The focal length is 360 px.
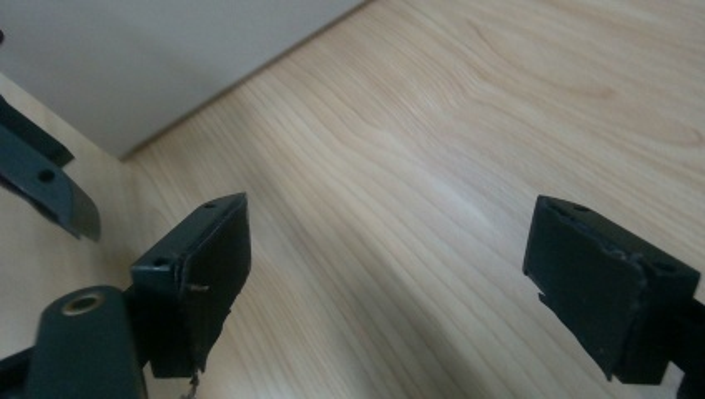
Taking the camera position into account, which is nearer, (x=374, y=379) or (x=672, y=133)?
(x=374, y=379)

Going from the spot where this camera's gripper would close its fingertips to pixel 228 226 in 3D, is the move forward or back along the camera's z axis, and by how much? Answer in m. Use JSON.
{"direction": "back", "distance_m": 0.041}

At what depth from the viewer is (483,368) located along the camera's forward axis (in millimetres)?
131

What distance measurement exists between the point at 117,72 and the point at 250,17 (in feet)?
0.27

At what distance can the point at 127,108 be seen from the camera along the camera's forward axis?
0.22m

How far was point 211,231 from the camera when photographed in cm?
6.4

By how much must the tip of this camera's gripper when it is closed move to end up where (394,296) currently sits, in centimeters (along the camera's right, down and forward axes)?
(0.9, 3.5, 4.0)

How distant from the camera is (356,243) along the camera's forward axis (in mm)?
168

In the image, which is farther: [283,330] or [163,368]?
[283,330]

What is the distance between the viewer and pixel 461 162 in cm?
17.8

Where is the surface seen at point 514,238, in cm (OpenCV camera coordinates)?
(6.9, 1.7, 15.3)

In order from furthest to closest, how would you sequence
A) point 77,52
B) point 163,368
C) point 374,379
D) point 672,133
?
1. point 77,52
2. point 672,133
3. point 374,379
4. point 163,368

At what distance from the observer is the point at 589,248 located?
7.5 centimetres

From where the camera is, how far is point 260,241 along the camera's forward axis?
18.1 cm

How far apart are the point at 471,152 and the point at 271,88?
0.14 m

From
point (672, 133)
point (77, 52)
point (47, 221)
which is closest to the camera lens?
point (672, 133)

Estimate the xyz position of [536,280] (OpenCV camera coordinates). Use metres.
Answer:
(0.048, 0.021, 0.094)

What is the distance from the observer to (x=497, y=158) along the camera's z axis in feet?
0.57

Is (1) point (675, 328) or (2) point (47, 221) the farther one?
(2) point (47, 221)

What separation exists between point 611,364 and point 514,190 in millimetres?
104

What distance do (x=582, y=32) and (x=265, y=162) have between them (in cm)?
19.6

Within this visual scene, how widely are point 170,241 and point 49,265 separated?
0.20m

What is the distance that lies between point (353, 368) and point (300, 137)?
0.419 feet

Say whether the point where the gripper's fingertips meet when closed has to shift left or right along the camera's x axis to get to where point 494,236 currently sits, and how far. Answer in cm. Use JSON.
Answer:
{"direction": "right", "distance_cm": 5.3}

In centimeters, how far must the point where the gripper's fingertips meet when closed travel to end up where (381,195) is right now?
6.7

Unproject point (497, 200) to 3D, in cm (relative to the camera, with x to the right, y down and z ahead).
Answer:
(6.6, 0.1, 16.4)

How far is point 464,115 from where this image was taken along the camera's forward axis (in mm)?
193
